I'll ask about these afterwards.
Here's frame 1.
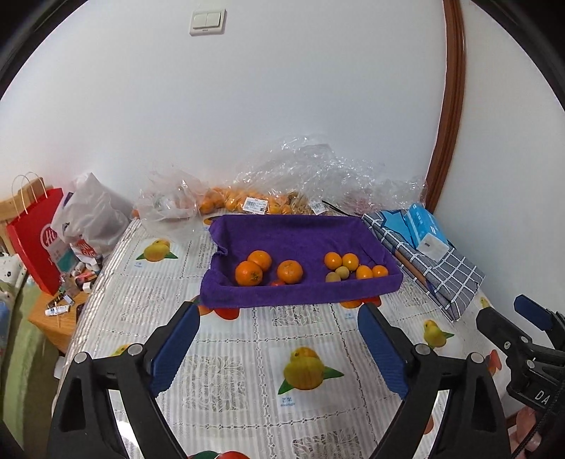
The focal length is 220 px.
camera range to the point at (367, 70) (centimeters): 42.9
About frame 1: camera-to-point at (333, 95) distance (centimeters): 47.7
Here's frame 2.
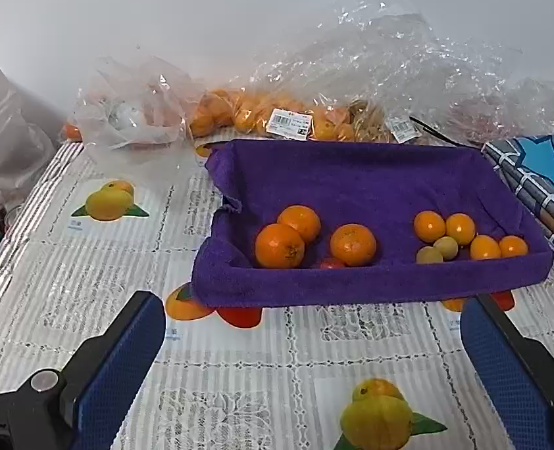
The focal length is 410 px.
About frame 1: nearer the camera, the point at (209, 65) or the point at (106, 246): point at (209, 65)
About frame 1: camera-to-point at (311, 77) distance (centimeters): 44.1
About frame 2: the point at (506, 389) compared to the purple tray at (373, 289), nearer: point at (506, 389)
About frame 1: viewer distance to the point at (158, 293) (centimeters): 31.0
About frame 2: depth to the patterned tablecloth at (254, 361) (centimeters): 29.8
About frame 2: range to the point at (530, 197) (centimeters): 42.4
